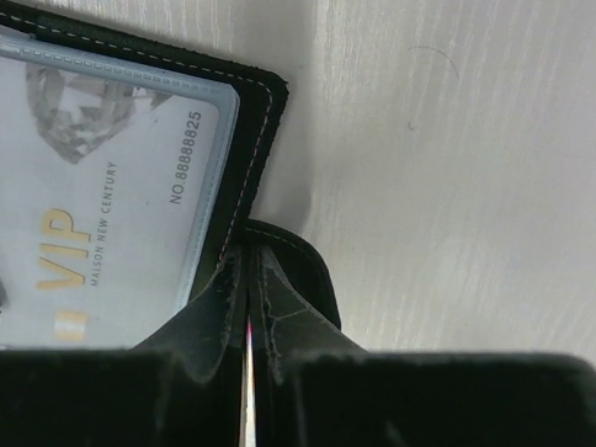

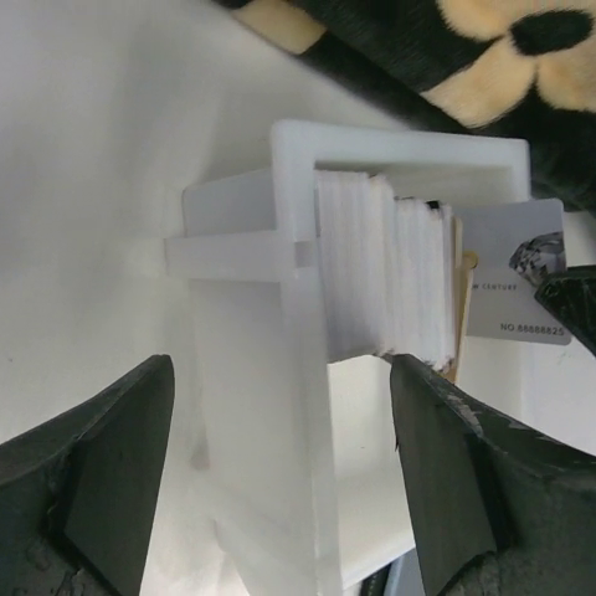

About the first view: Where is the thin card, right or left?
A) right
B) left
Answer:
B)
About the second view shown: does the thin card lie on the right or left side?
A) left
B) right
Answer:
B)
